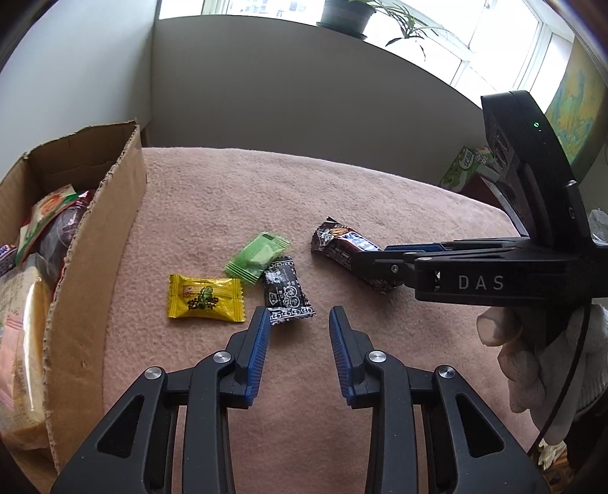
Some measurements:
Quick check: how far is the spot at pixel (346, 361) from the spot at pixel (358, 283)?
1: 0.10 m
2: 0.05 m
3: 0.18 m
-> 1: 0.10 m
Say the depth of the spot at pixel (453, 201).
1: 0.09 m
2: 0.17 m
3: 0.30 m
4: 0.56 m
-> 3: 0.30 m
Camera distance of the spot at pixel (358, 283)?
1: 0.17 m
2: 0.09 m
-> 1: 0.17 m
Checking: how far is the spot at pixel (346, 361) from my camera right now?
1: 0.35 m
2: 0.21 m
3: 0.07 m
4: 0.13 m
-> 3: 0.07 m
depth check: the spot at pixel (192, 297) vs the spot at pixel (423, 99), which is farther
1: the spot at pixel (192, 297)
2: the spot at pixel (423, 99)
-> 2: the spot at pixel (423, 99)
